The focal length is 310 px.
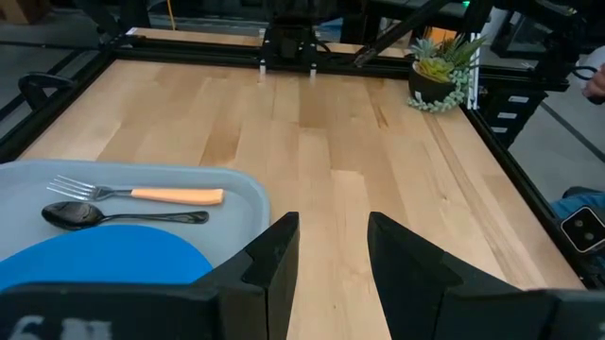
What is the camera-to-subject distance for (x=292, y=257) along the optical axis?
0.295ft

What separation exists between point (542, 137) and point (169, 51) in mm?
2773

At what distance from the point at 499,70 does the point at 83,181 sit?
2.916 feet

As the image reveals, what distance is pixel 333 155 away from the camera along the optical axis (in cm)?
48.6

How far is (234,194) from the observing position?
0.400m

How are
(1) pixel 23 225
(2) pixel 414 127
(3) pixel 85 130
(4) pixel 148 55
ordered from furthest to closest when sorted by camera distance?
(4) pixel 148 55
(2) pixel 414 127
(3) pixel 85 130
(1) pixel 23 225

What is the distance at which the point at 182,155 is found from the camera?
17.80 inches

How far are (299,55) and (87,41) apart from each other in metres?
3.155

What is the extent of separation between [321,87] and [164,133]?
1.073 ft

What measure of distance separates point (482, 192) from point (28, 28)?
4087 millimetres

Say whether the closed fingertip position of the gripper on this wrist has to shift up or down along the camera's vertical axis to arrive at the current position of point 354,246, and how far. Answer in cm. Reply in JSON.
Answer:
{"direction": "down", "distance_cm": 6.9}

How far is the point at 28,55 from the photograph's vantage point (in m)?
2.576

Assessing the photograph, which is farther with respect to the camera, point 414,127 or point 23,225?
point 414,127

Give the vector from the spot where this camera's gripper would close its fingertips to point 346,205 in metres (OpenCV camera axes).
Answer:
(0.045, 0.024, 0.301)

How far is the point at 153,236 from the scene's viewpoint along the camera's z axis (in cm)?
32.2

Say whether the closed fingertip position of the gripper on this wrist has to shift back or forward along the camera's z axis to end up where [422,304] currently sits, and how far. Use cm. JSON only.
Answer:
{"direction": "back", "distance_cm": 4.6}

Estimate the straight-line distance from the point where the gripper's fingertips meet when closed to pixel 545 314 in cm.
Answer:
7.7

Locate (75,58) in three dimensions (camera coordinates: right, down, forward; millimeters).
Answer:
(-1957, -981, 2575)

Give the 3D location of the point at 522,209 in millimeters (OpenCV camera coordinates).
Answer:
(313, 52, 437)

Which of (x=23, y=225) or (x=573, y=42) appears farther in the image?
(x=573, y=42)

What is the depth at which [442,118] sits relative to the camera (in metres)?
0.603

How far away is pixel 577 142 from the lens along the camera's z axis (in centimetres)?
238.3

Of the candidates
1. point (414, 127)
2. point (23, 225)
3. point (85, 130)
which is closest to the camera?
point (23, 225)

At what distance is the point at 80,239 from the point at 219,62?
0.475 metres

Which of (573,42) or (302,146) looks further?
(573,42)

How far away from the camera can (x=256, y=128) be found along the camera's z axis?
1.697 feet

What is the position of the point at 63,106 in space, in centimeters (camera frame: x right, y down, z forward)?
(-40.1, -11.2, 50.3)
